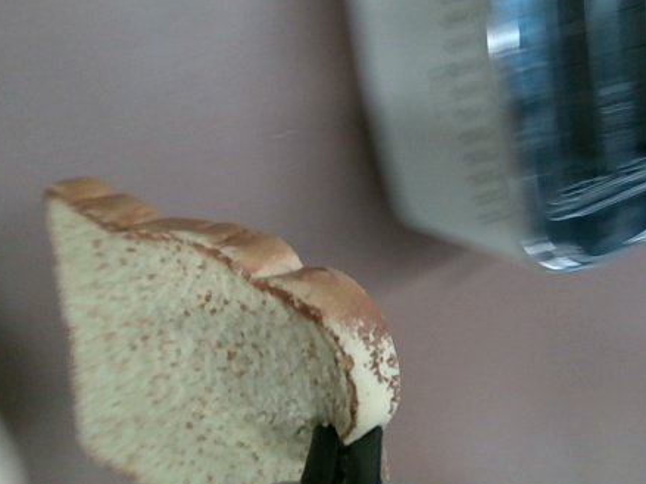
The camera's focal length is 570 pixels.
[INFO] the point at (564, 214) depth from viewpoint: 31.9 cm
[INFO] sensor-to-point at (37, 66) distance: 36.5 cm
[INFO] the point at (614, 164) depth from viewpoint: 33.2 cm
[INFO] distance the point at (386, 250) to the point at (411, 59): 17.2 cm
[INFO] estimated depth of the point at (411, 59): 36.7 cm
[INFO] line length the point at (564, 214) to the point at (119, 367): 24.6 cm
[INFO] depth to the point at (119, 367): 20.9 cm
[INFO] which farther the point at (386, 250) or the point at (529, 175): The point at (386, 250)
